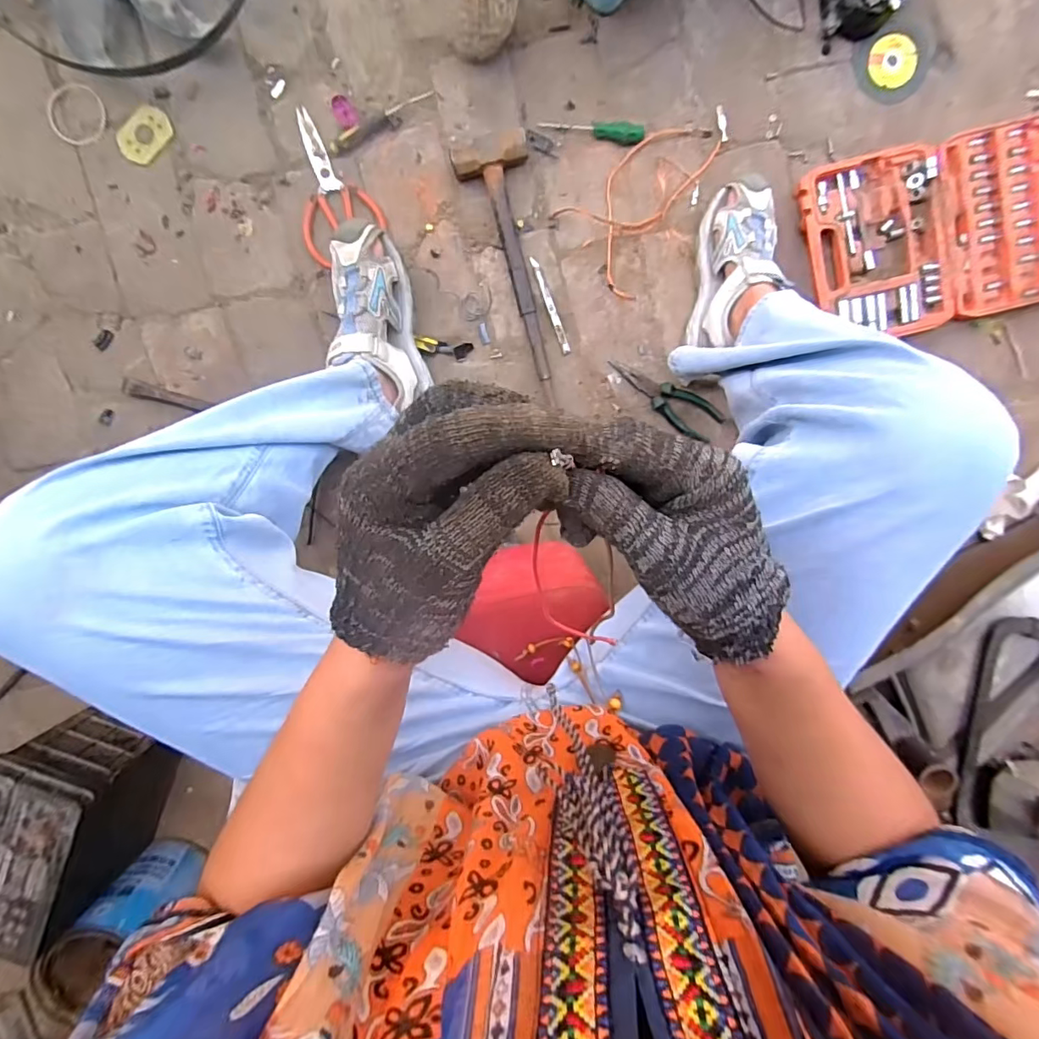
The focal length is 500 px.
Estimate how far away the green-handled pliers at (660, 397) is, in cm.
74.2
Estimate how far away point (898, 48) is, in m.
0.690
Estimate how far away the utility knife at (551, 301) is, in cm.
71.7
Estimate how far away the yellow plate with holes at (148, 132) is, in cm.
65.1
